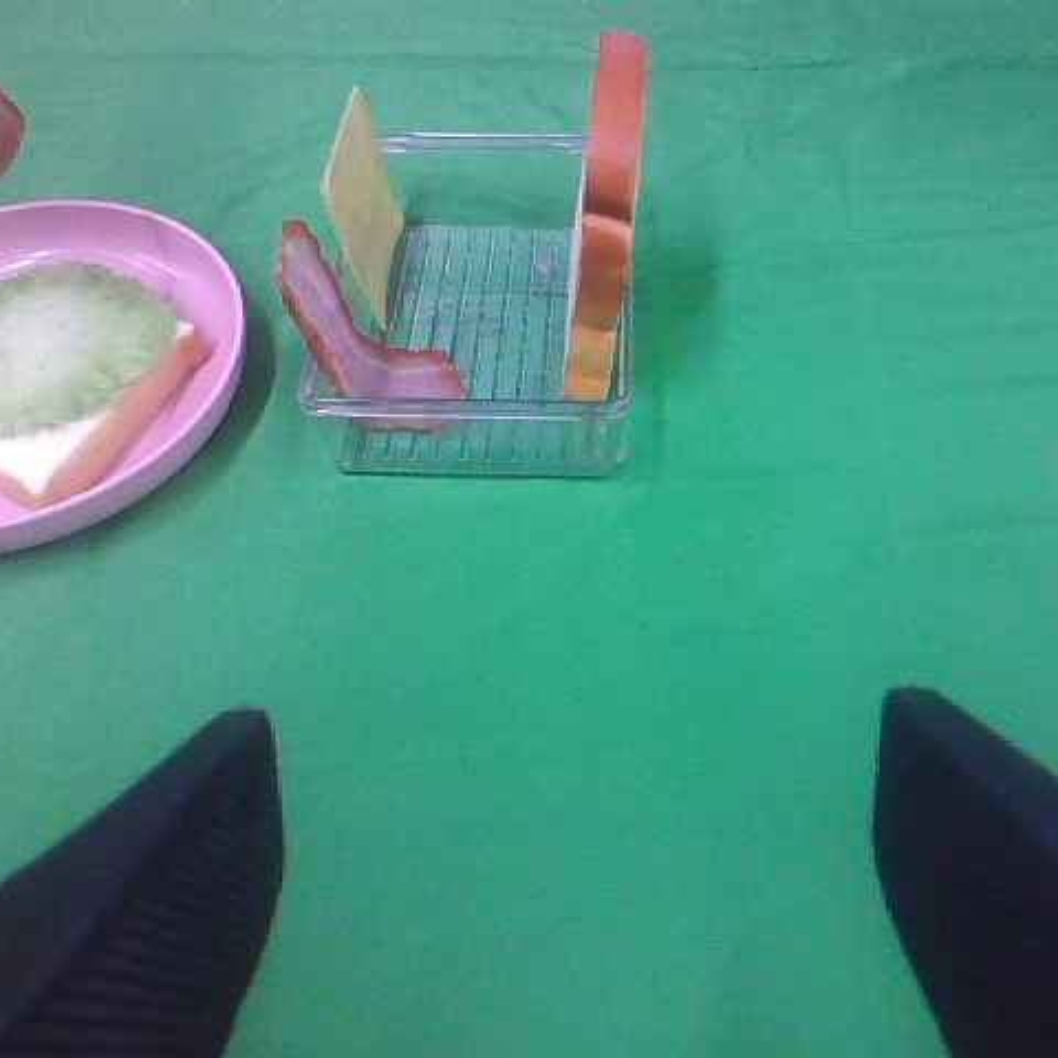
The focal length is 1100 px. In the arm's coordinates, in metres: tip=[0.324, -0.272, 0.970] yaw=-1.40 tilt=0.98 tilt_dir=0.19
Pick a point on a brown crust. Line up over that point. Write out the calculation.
Brown crust: pixel (87, 463)
Going straight down, the gripper lands: below the image
Offset right in the image ≈ -0.196 m
Offset up in the image ≈ 0.229 m
Image right, in the arm's axes = (cos(yaw), sin(yaw)) = (cos(-1.40), sin(-1.40)) = (0.170, -0.985)
Image up, in the arm's axes = (-sin(yaw), cos(yaw)) = (0.985, 0.170)
Move = offset right × image right + offset up × image up = -0.196 × (0.170, -0.985) + 0.229 × (0.985, 0.170) = (0.192, 0.232) m
Target = tip + move = (0.324, -0.272) + (0.192, 0.232) = (0.516, -0.040) m
Distance to move = √(0.192² + 0.232²) = 0.301 m
Lined up to begin with (within 0.02 m)? 0.301 ≥ 0.02, so no
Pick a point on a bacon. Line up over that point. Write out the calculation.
Bacon: pixel (360, 364)
Going straight down, the gripper lands: below the image
Offset right in the image ≈ -0.090 m
Offset up in the image ≈ 0.283 m
Image right, in the arm's axes = (cos(yaw), sin(yaw)) = (cos(-1.40), sin(-1.40)) = (0.170, -0.985)
Image up, in the arm's axes = (-sin(yaw), cos(yaw)) = (0.985, 0.170)
Move = offset right × image right + offset up × image up = -0.090 × (0.170, -0.985) + 0.283 × (0.985, 0.170) = (0.263, 0.137) m
Target = tip + move = (0.324, -0.272) + (0.263, 0.137) = (0.587, -0.135) m
Distance to move = √(0.263² + 0.137²) = 0.297 m
Lined up to begin with (within 0.02 m)? 0.297 ≥ 0.02, so no
